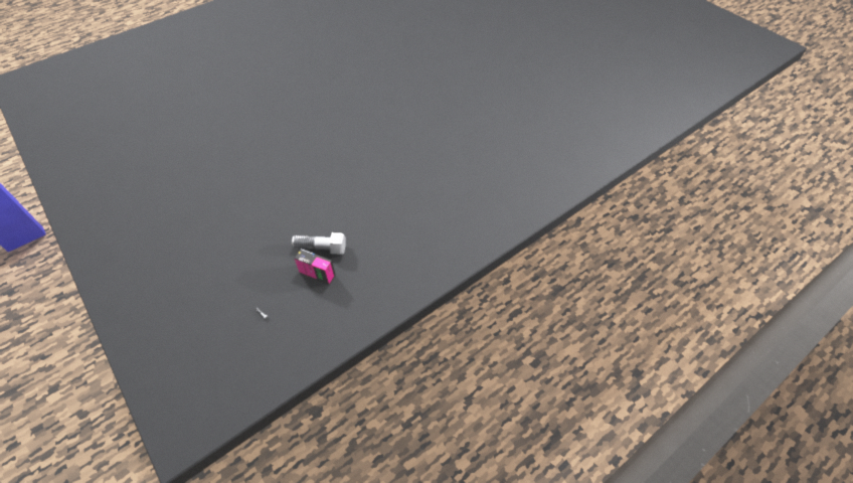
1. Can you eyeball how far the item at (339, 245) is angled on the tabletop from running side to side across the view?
5°.
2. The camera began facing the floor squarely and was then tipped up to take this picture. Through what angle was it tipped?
37°.
